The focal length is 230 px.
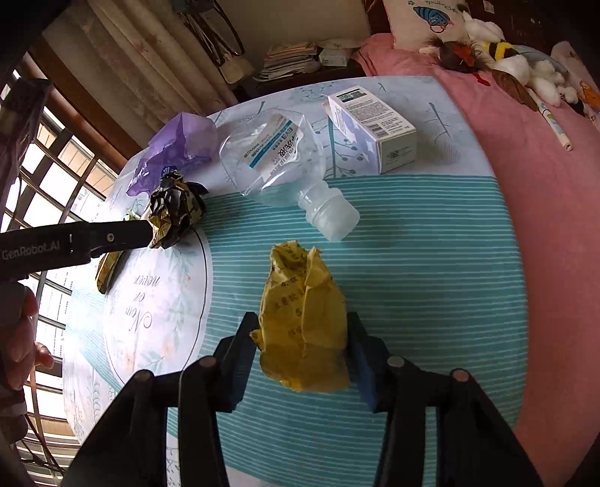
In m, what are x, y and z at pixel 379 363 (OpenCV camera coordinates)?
(0.030, 0.040, 0.076)

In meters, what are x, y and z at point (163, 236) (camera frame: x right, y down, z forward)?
(-0.122, -0.019, 0.177)

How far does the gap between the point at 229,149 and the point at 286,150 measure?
0.043 m

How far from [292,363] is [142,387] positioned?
2.43 inches

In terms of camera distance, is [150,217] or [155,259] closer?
[150,217]

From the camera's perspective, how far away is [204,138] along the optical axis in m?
0.241

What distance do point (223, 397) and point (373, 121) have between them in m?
0.184

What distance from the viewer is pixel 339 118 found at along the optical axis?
17.6cm

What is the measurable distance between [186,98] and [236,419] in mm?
919

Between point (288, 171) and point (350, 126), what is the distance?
0.068m

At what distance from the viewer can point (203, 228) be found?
0.199m

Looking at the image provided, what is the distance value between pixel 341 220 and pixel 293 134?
0.261 feet

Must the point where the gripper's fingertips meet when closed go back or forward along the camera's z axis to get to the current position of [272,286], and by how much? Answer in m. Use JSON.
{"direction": "back", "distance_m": 0.029}

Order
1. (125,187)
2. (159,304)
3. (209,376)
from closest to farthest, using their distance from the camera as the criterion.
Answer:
(209,376), (159,304), (125,187)

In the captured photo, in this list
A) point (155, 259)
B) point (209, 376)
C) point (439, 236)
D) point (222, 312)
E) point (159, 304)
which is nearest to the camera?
point (209, 376)

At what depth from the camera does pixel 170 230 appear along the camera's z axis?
0.575 ft

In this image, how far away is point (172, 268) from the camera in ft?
0.634

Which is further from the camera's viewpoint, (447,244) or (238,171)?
(238,171)

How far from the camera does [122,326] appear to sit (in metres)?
0.192

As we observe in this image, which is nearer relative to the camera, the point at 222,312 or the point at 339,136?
the point at 222,312

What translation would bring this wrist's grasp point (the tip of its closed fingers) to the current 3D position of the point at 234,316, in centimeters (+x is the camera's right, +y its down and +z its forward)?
(-4.7, 0.5, 2.3)

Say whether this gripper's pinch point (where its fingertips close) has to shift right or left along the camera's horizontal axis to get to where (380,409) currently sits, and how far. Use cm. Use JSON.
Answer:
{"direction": "right", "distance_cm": 2.6}

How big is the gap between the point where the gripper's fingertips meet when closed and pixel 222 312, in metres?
0.064

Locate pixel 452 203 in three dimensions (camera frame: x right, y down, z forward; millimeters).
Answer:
(107, -38, 133)

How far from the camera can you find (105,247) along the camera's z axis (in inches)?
3.86

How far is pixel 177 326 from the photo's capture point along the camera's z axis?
0.543ft

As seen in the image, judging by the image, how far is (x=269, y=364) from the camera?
0.298 ft
